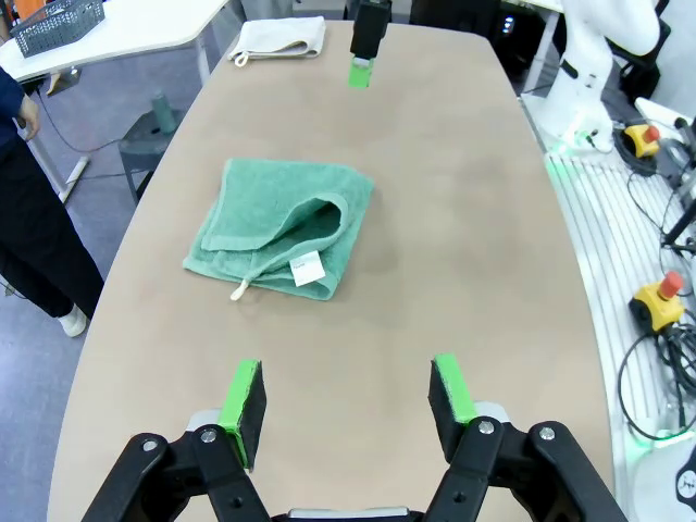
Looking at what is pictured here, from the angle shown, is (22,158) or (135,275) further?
(22,158)

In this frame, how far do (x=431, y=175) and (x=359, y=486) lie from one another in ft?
1.324

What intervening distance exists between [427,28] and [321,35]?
0.277m

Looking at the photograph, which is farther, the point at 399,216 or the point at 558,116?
the point at 558,116

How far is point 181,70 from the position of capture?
2.360 meters

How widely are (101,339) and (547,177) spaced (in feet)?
2.127

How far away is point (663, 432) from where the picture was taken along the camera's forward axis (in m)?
0.435

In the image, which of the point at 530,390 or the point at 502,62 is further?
the point at 502,62

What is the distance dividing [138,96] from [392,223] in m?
2.493

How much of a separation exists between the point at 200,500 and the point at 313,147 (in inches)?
18.74

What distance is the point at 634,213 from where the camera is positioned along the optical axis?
711 mm

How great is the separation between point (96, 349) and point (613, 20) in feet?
3.188

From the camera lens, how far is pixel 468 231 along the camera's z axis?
1.576 feet

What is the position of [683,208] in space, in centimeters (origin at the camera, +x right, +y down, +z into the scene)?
(85.5, -15.2, 73.0)

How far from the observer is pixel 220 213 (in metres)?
0.485

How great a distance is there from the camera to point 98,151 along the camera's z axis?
192.2cm

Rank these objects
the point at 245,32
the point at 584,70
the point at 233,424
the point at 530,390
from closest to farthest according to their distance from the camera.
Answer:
the point at 233,424
the point at 530,390
the point at 584,70
the point at 245,32

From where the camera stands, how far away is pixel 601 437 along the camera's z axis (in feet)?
1.101

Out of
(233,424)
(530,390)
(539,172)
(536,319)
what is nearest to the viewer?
(233,424)

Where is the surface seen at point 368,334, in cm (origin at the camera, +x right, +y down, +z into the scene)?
(2.2, 6.9, 40.4)

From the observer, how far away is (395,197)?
50.8 centimetres

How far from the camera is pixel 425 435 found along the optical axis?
347 mm

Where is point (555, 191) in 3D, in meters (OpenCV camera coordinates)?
(0.312, -0.114, 0.527)
